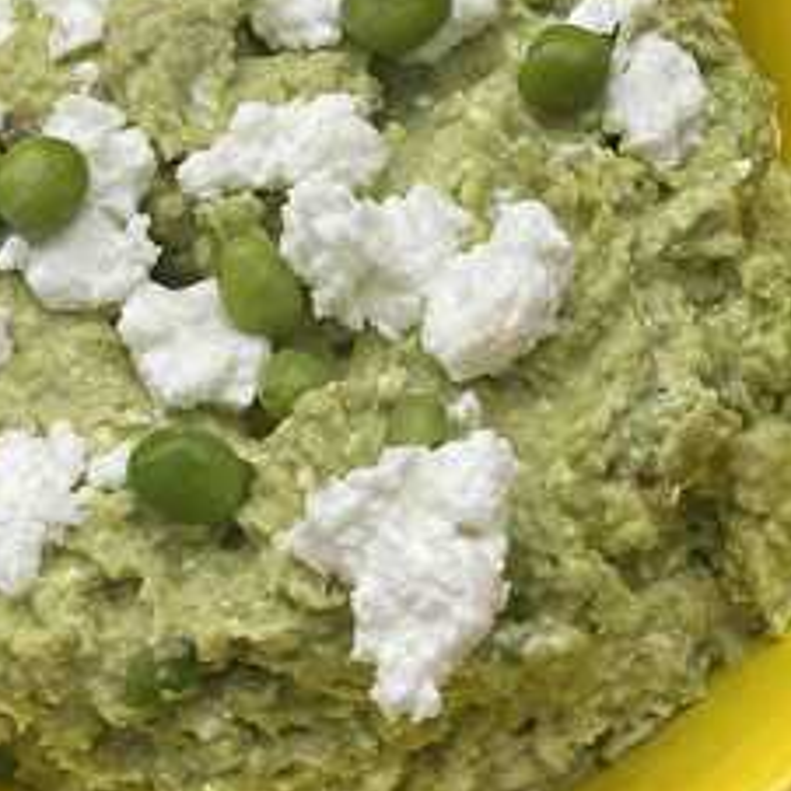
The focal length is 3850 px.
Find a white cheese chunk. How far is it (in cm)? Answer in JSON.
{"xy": [414, 561], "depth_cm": 29.7}
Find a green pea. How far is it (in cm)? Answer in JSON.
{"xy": [190, 477], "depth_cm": 30.2}
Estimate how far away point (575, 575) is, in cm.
30.3
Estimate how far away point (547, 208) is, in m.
0.318
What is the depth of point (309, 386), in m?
0.309
